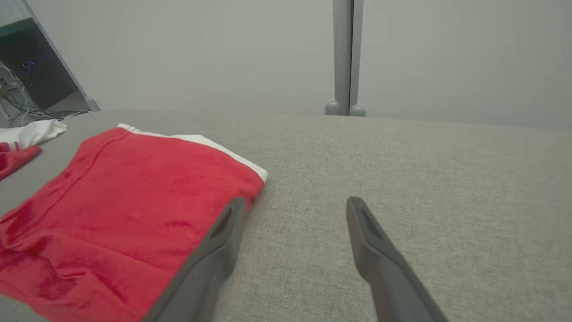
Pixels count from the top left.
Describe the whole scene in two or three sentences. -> A gripper with two dark fingers reaches over a flat grey-beige surface, with a red cloth item with white edging lying to the left. More red and white fabric is partly visible at the far left, near a dark object and some cables. A pale grey wall with vertical metal posts stands behind the surface.
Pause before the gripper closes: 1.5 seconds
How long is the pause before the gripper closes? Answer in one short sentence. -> The pause lasts 1.5 seconds.
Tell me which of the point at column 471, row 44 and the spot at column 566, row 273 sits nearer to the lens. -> The spot at column 566, row 273.
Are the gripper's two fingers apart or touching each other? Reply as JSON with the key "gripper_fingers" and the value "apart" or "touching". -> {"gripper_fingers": "apart"}
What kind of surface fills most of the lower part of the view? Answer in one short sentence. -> It is a flat, plain grey-beige surface with a fine, fabric-like texture.
